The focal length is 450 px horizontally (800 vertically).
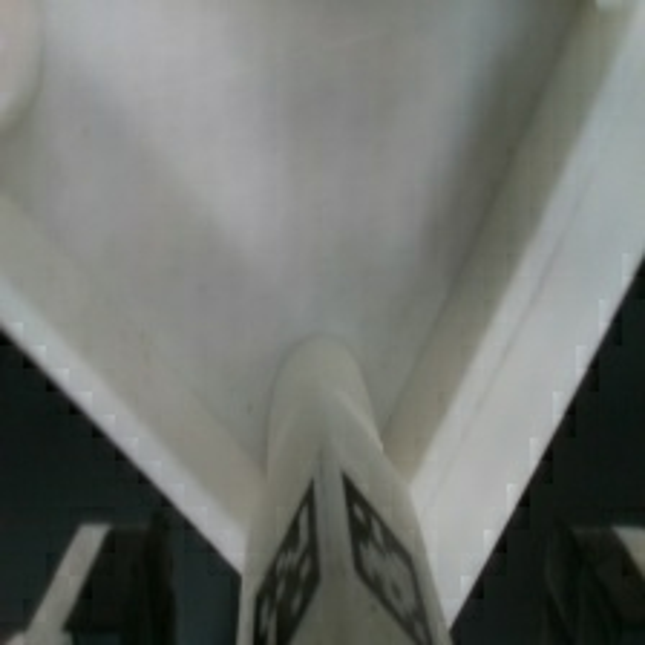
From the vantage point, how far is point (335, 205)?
13.7 cm

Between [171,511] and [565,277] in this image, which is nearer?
[565,277]

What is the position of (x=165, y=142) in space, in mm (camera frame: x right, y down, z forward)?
(-46, -28, 130)

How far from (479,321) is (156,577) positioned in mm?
87

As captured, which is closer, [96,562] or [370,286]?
[96,562]

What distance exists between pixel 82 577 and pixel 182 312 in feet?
0.231

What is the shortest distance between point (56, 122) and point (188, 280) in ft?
0.140

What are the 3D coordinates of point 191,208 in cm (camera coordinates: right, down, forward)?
(-4.0, -1.8, 13.4)

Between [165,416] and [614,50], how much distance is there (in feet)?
0.421

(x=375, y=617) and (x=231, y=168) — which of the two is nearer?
(x=375, y=617)

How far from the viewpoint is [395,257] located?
141 millimetres

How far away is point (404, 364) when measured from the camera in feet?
0.482

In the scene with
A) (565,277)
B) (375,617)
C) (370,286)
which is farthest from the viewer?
(370,286)

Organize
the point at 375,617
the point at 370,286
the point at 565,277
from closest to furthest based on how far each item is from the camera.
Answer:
the point at 375,617
the point at 565,277
the point at 370,286

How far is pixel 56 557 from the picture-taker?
0.150 metres

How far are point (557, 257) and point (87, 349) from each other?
123mm

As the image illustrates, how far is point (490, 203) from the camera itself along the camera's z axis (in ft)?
0.460

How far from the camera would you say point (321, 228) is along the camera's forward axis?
0.138m

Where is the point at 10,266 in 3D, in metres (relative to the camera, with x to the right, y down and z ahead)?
(-0.082, -0.007, 0.118)

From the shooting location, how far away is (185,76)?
0.128 m

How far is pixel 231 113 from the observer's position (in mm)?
130

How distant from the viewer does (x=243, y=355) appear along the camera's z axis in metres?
0.142

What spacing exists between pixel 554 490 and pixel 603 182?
73mm
